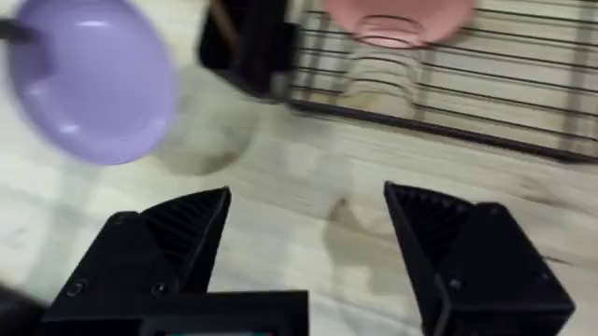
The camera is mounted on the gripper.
(1) How far from the camera would you say point (410, 65) is in cm?
Solution: 45.1 cm
(2) Please determine whether the rack at pixel (448, 106) is closer to the camera than the plate at pixel (93, 79). Reply YES or NO.
Solution: NO
(3) Is point (118, 90) or is point (306, 171) the farther one from the camera?
Solution: point (306, 171)
(4) What distance separates point (293, 48) from the camera in cm?
Solution: 45.7 cm
(5) Tell me the distance between the camera and point (354, 21). (in cm)
Solution: 43.6 cm
(6) I want to know how far the plate at pixel (93, 79) is from the rack at pixel (448, 106). (in cm)
Solution: 40.8 cm
(7) Compute the depth of point (281, 121) in camera coordinates. (in cm)
Solution: 47.8 cm
